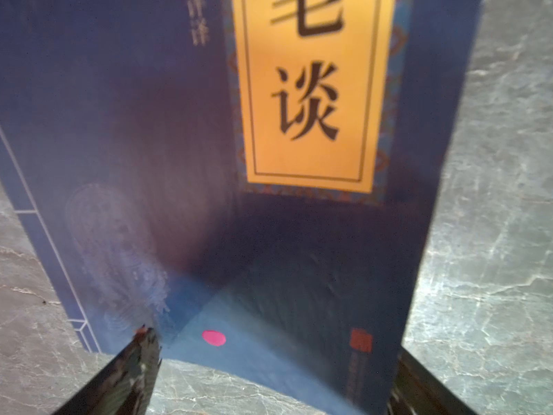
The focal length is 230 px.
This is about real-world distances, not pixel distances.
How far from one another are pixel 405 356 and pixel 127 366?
0.291ft

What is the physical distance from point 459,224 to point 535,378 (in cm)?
10.9

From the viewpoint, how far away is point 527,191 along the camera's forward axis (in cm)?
9.8

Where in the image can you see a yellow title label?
[313, 90]

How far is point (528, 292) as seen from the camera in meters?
0.116

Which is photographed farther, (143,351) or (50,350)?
(50,350)

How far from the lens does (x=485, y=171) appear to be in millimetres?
96

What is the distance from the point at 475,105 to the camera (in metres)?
0.087

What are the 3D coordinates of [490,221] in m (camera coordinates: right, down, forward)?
(0.089, 0.006, 0.104)

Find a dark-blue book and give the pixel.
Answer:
[155, 143]

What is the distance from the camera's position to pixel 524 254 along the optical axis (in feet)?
0.357

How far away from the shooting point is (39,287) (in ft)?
0.427

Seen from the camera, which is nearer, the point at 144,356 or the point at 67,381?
the point at 144,356

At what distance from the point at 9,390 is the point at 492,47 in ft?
1.178

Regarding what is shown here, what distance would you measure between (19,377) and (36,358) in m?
0.036

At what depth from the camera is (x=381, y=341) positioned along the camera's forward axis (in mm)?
87

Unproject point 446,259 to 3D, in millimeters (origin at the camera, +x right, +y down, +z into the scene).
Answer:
(77, 22, 111)

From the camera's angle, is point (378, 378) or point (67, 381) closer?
point (378, 378)

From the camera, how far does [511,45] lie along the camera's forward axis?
0.080m
